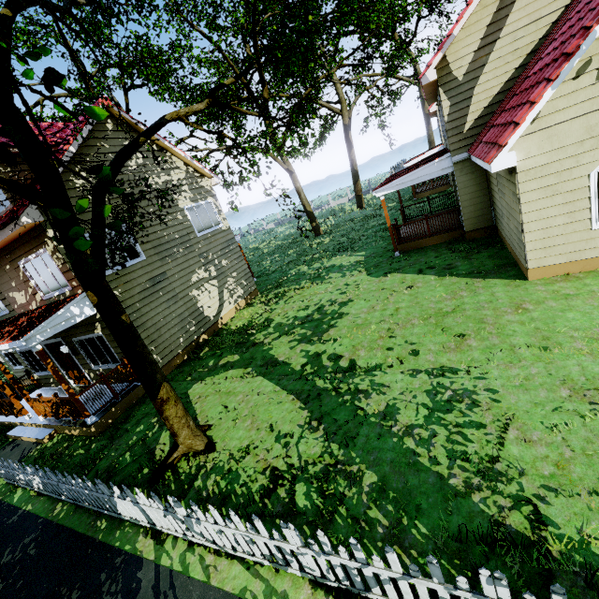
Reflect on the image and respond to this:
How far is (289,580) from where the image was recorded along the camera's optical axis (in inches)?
153

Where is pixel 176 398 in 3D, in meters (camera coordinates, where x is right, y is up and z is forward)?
(-2.61, -2.10, 6.36)

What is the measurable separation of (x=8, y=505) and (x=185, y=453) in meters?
5.22

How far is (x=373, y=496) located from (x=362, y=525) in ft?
1.37

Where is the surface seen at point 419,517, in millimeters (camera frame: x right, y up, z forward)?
(1586, -2869, 3949)

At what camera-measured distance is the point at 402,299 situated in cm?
977

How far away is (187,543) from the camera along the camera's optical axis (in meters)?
4.86

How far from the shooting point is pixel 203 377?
988 centimetres

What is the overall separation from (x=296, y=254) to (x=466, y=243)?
12.3 m

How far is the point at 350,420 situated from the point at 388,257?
10076 millimetres

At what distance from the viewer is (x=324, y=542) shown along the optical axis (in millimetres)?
3242

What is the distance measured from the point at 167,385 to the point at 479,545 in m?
5.65

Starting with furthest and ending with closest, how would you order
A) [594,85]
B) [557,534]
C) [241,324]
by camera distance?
[241,324] > [594,85] > [557,534]

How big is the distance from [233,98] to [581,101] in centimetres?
2677

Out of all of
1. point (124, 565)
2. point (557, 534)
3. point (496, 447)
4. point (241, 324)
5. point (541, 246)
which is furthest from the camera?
point (241, 324)

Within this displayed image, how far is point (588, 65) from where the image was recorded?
5.97 metres

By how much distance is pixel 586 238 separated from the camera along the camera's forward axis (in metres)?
7.16

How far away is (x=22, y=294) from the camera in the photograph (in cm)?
1079

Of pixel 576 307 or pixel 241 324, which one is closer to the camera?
pixel 576 307

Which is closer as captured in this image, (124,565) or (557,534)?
(557,534)

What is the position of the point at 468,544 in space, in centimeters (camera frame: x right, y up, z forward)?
(199, -288, 352)

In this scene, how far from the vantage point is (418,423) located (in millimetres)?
5219

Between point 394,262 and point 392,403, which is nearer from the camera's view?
point 392,403
